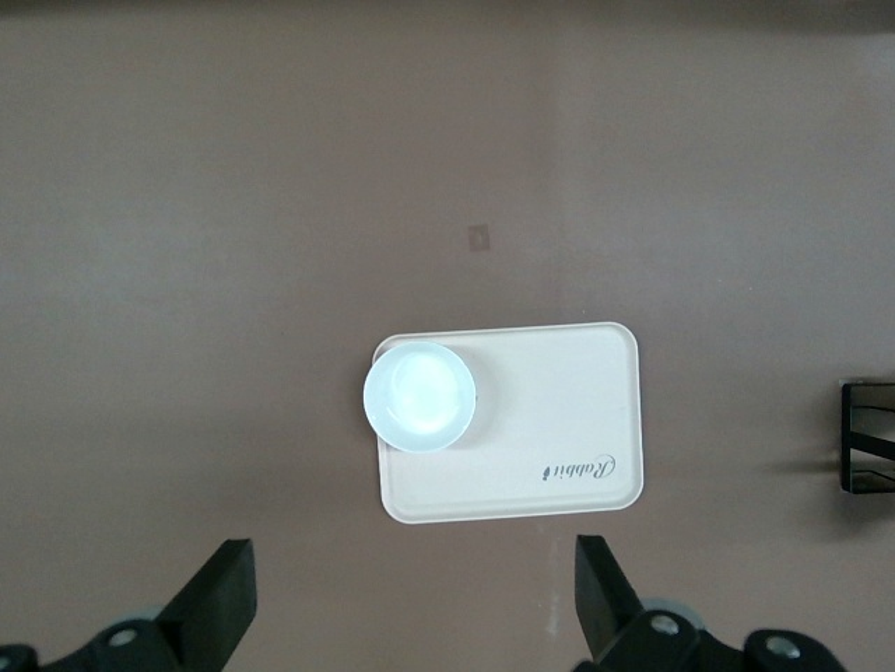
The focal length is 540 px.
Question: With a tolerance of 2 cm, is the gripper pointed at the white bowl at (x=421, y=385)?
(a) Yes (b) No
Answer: (b)

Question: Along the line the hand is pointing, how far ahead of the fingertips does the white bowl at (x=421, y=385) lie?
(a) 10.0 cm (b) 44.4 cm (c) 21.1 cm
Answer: (b)

